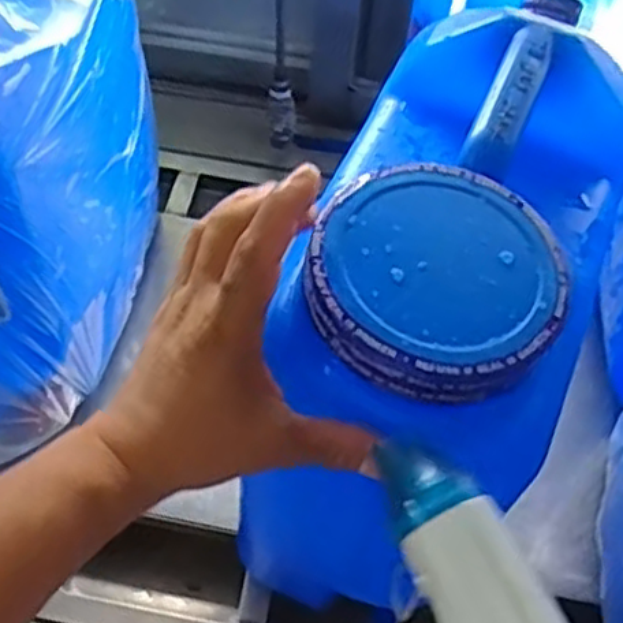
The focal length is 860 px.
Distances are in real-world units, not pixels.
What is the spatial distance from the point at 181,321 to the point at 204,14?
2.123 ft

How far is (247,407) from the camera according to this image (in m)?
0.375

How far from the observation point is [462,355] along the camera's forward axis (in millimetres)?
364

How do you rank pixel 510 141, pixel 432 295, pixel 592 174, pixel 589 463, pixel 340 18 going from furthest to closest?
1. pixel 340 18
2. pixel 589 463
3. pixel 592 174
4. pixel 510 141
5. pixel 432 295

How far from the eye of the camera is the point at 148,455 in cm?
36.7

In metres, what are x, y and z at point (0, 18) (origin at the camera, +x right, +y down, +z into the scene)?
(-0.177, -0.167, 0.479)

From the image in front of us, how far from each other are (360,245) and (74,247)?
0.980 feet

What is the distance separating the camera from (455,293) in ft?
1.240

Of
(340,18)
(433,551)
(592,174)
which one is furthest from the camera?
(340,18)

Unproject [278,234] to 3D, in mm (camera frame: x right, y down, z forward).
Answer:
(-14, -33, 361)

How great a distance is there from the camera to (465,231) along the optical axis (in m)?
0.397

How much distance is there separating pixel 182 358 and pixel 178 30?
669mm

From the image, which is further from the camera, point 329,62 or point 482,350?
point 329,62

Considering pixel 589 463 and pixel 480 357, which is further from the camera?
pixel 589 463

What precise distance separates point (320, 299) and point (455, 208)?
0.083 meters

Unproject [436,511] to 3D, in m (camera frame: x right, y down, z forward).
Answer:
(0.048, 0.077, 0.334)

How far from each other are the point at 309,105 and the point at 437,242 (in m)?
0.618

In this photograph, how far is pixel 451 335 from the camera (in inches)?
14.52

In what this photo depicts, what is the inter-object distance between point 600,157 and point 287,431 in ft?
0.915

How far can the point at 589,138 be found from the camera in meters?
0.520

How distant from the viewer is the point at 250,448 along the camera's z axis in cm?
38.1

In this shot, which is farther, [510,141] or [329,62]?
[329,62]

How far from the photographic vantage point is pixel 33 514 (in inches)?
13.77
